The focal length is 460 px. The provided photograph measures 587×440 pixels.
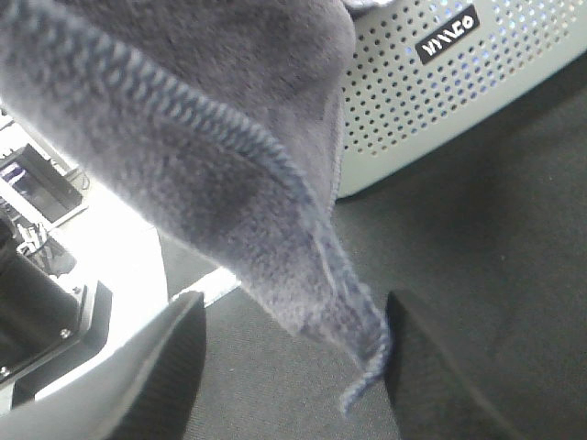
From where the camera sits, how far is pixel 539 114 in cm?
40.8

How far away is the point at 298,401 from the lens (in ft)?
1.048

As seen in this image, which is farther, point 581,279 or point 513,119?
point 513,119

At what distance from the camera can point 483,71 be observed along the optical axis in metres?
0.411

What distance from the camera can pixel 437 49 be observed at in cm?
39.0

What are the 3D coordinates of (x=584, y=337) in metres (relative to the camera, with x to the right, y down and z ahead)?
(0.161, 0.074, 0.257)

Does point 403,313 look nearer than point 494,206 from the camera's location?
Yes

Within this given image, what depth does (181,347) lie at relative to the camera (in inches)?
3.72

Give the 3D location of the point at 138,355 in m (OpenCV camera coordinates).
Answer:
(-0.028, 0.027, 0.084)

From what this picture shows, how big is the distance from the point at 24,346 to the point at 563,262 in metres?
0.452

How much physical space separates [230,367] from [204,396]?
0.094 feet

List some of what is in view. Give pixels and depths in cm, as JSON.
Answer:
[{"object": "perforated basket", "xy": [440, 82], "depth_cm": 40.6}]

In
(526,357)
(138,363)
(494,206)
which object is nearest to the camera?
(138,363)

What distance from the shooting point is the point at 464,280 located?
323 millimetres

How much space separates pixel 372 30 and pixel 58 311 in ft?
1.278

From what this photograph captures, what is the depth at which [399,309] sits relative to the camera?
10.5 cm

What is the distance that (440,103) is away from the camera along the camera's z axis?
0.415 m

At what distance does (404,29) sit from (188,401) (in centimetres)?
34.8
